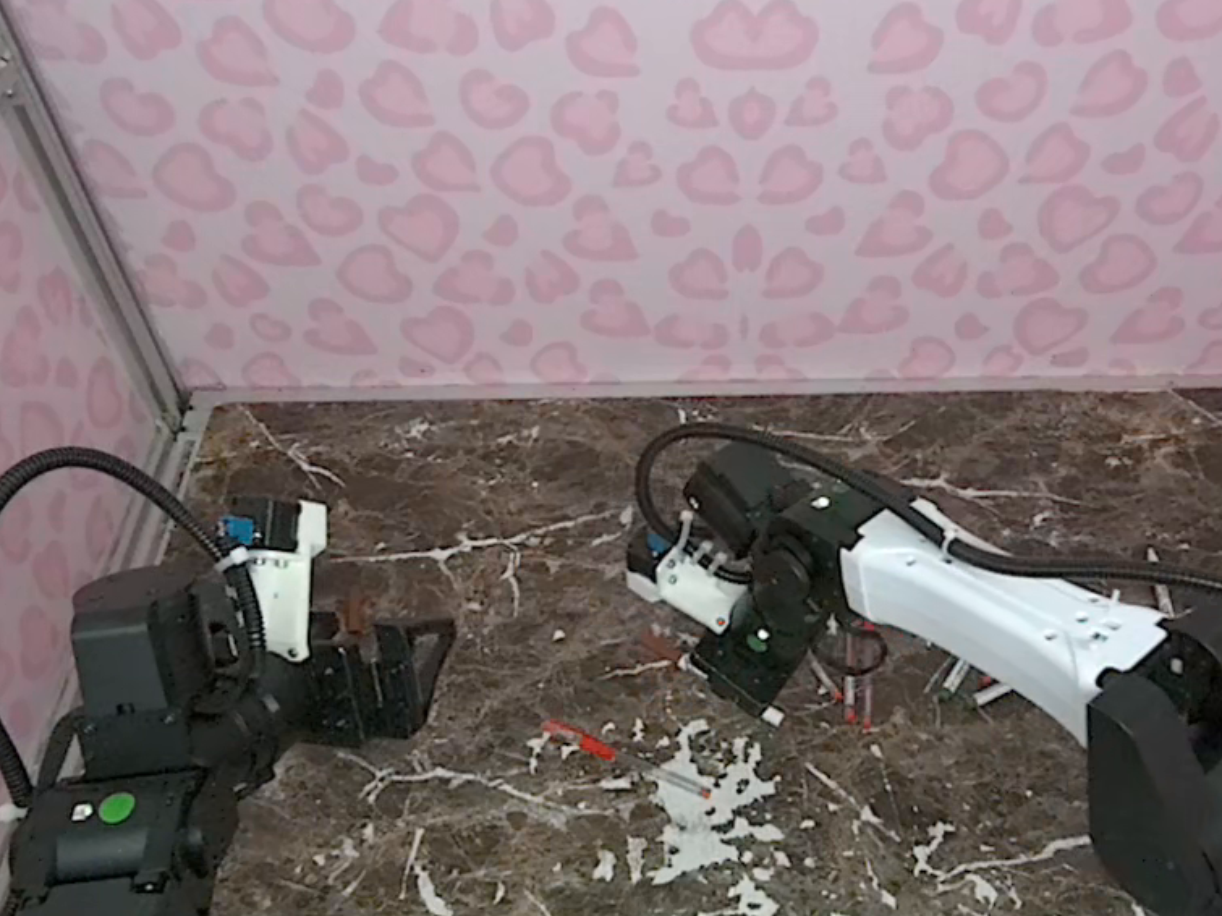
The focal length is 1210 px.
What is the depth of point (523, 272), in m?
1.164
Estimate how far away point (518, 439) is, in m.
1.199
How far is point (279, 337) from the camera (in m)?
1.220
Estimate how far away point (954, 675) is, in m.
1.013
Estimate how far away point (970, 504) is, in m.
1.139
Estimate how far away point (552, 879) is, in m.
0.911
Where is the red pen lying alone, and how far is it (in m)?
(555, 727), 0.987 m
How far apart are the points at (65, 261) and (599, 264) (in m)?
0.482
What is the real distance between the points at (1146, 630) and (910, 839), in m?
0.402
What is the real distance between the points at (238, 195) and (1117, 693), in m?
0.887
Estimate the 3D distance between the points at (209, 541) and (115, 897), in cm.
20.5
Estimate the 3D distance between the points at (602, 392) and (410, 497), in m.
0.228
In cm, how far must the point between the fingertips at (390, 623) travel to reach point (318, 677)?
10.4
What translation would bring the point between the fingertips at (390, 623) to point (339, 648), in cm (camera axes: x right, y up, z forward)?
-0.1, -0.1, -11.2
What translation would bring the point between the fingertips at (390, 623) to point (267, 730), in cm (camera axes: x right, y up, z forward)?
-3.3, -4.3, -13.4
